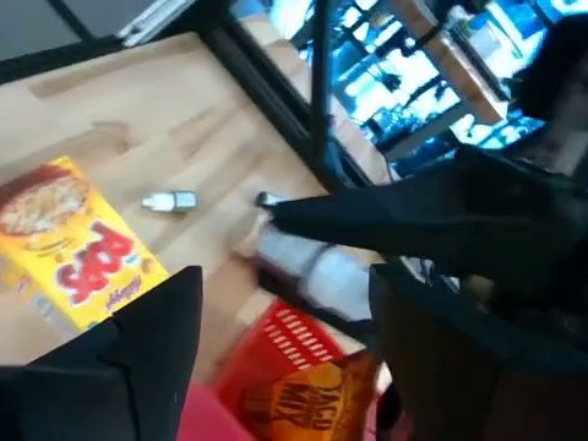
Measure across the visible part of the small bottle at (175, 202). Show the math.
Real size ~ 4.9 cm
Edges: (142, 202), (197, 202)
Size in pixels = 197 - 142 = 55 px
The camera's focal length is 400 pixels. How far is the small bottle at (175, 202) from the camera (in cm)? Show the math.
Distance = focal length * real size / size in pixels = 400 * 4.9 / 55 = 35.6 cm
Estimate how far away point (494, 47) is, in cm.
141.5
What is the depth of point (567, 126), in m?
0.12
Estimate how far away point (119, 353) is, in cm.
6.1
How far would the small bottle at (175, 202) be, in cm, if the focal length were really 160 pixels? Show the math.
Distance = focal length * real size / size in pixels = 160 * 4.9 / 55 = 14.3 cm
